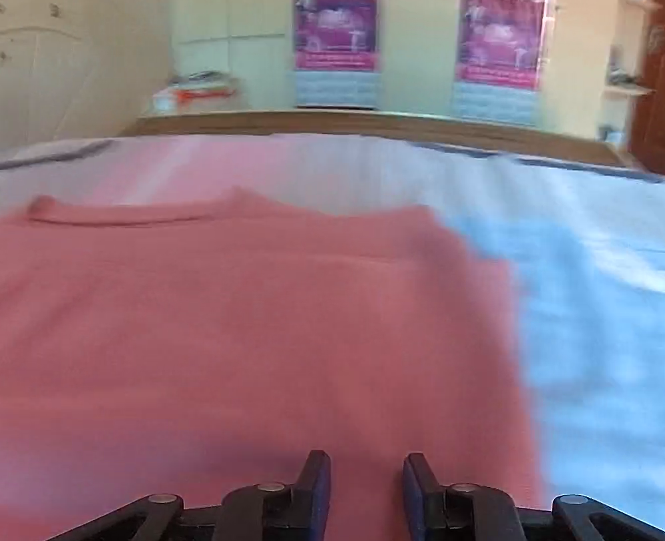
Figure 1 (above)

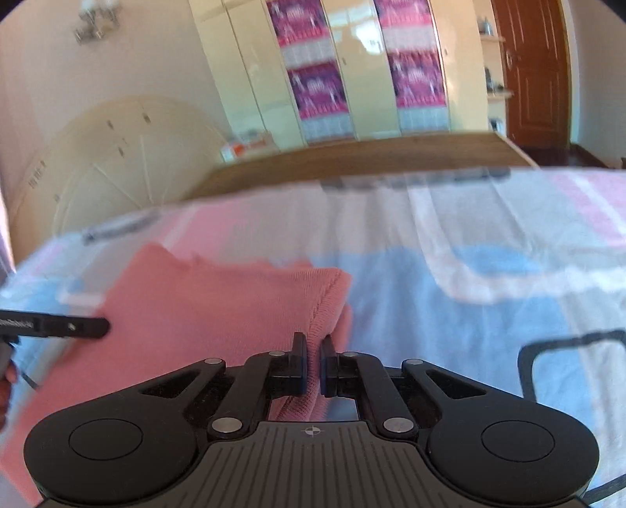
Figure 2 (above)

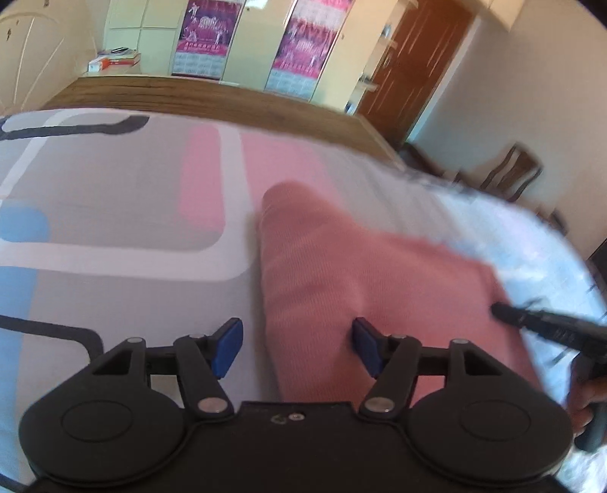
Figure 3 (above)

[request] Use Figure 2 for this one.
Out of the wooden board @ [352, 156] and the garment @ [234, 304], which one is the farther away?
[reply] the wooden board
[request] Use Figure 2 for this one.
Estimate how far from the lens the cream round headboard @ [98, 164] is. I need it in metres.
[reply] around 0.985 meters
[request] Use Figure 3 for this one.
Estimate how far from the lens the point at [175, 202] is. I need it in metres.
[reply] around 0.169 meters
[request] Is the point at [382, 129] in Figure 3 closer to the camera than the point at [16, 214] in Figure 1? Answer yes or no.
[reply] no
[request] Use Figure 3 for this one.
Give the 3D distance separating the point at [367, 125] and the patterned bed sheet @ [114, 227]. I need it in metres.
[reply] around 1.835 meters
